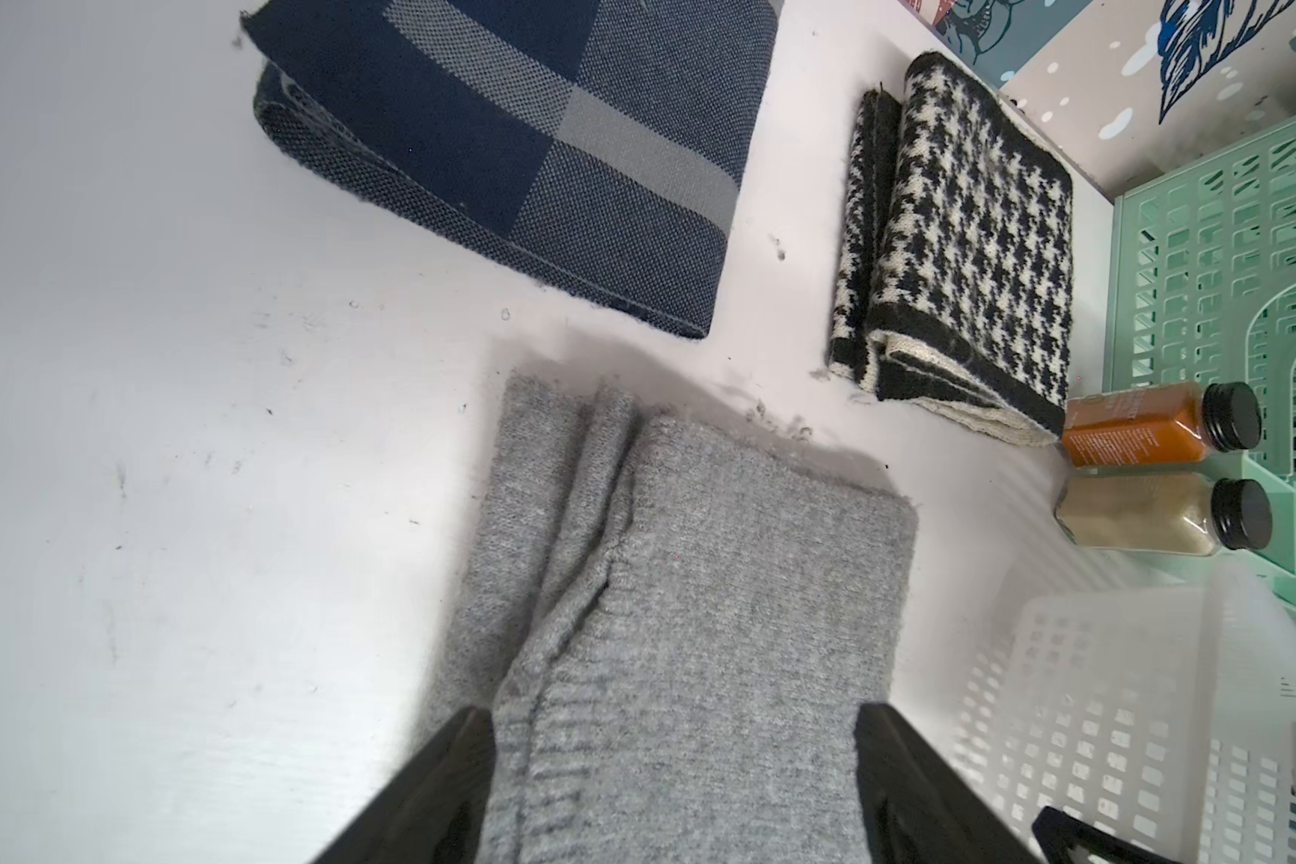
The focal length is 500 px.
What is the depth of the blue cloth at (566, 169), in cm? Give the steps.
Physical size ≈ 20.8 cm
Opposite edges: (311, 169), (743, 169)
Apparent size = 743 − 311 = 432 px
Depth = focal length × physical size ÷ apparent size = 500 × 20.8 ÷ 432 = 24.1 cm
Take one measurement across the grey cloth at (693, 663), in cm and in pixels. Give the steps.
Physical size ≈ 21.2 cm
Opposite edges: (450, 630), (886, 690)
Apparent size = √((886 − 450)² + (690 − 630)²) = 440 px
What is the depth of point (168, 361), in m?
0.20
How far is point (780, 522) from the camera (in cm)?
25.2
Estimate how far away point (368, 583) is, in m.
0.21
